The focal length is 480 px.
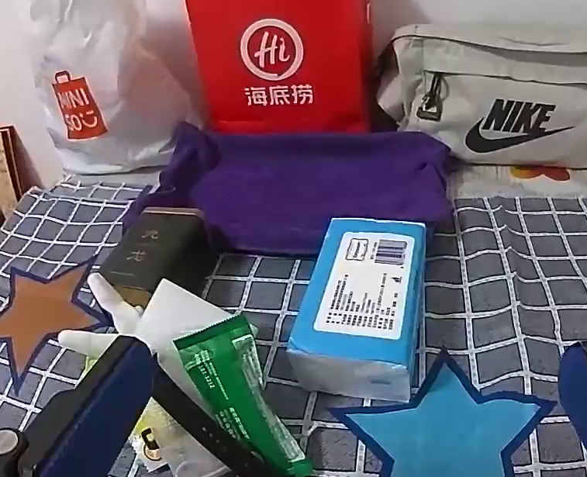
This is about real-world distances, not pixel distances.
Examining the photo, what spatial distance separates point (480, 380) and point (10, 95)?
39.81 inches

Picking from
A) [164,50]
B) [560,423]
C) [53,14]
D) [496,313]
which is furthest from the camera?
[164,50]

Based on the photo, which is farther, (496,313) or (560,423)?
(496,313)

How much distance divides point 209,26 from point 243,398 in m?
0.480

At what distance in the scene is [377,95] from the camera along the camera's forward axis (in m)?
0.626

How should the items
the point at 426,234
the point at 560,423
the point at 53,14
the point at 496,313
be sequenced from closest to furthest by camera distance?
1. the point at 560,423
2. the point at 496,313
3. the point at 426,234
4. the point at 53,14

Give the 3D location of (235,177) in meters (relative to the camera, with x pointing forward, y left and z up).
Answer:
(0.640, 0.079, 0.082)

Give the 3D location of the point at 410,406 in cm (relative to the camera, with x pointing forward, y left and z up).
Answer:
(34.3, -8.7, -13.0)

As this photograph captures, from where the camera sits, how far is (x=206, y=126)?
0.708 meters

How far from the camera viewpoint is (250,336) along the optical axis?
326mm

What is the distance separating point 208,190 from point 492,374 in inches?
16.76

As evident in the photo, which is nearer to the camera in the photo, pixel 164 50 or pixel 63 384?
pixel 63 384

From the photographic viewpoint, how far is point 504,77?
52.6cm

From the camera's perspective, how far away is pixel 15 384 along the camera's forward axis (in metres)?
0.403

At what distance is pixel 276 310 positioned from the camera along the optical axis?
44.7 cm

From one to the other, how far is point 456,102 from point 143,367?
548 mm

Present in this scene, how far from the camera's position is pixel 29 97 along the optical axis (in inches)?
33.96

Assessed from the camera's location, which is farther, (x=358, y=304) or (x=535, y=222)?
(x=535, y=222)

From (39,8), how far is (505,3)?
658 mm

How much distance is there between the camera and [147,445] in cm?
32.1

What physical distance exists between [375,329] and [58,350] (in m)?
0.318

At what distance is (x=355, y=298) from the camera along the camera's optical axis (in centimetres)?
36.6

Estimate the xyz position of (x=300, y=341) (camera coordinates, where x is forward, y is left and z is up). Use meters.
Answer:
(0.345, -0.004, -0.075)
